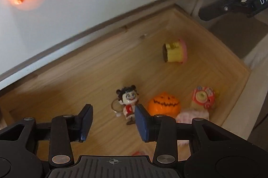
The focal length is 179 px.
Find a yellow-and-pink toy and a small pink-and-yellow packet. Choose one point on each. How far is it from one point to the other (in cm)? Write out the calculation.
Yellow-and-pink toy: pixel (175, 51), depth ≈ 34.2 cm
Small pink-and-yellow packet: pixel (203, 98), depth ≈ 29.3 cm
Offset across the image ≈ 9.7 cm
Depth offset = 34.2 - 29.3 = 4.9 cm
Total distance = sqrt(offset across the image^2 + depth offset^2) = sqrt(9.7^2 + 4.9^2) = 10.9 cm
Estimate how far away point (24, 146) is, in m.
0.064
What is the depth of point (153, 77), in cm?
33.5
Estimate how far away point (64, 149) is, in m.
0.068
